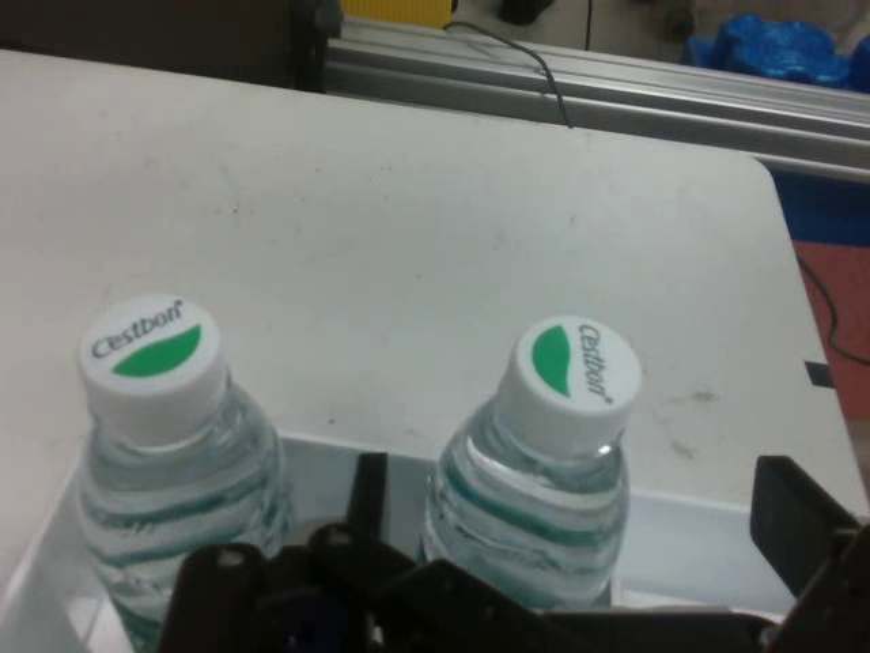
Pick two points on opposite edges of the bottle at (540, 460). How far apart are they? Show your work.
Actual size ≈ 5.0 cm
Edge pixels: (447, 446), (626, 474)
Apparent size = √((626 - 447)² + (474 - 446)²) = 181 px
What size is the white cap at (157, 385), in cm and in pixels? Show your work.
Actual size ≈ 3.4 cm
Edge pixels: (134, 298), (173, 443)
Apparent size = √((173 - 134)² + (443 - 298)²) = 150 px
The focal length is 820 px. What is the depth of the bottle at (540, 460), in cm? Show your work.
Depth = focal length × actual size / apparent size = 820 × 5.0 / 181 = 22.7 cm
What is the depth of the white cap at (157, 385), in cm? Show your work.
Depth = focal length × actual size / apparent size = 820 × 3.4 / 150 = 18.6 cm
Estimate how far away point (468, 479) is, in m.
0.223
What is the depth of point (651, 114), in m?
0.786
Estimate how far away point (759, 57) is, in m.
0.867
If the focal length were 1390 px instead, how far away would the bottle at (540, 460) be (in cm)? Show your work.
Depth = focal length × actual size / apparent size = 1390 × 5.0 / 181 = 38.4 cm
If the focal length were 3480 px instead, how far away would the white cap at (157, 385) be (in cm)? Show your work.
Depth = focal length × actual size / apparent size = 3480 × 3.4 / 150 = 78.9 cm
